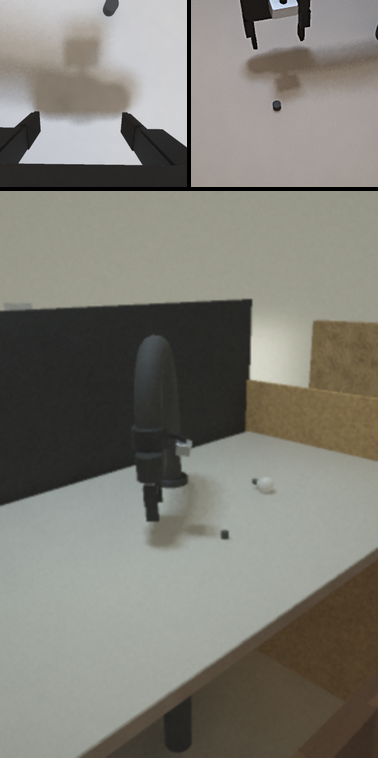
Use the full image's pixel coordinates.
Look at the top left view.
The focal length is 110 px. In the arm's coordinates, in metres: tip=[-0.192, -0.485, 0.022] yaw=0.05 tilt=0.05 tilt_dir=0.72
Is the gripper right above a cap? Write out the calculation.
Cap: at (110, 6)
Going straight down, the gripper lands at: (79, 109)
Error right in the picture ≈ 0.038 m
Error up in the picture ≈ 0.143 m
Picture right, in the arm's axes = (cos(yaw), sin(yaw)) = (cos(0.05), sin(0.05)) = (0.999, 0.050)
Picture up, in the arm's axes = (-sin(yaw), cos(yaw)) = (-0.050, 0.999)
Move = error right * picture right + error up * picture up = 0.038 * (0.999, 0.050) + 0.143 * (-0.050, 0.999) = (0.031, 0.145) m
Target = tip + move = (-0.192, -0.485) + (0.031, 0.145) = (-0.161, -0.340) m
Distance to move = sqrt(0.031^2 + 0.145^2) = 0.148 m
Lined up (within 0.02 m)? 0.148 >= 0.02, so no
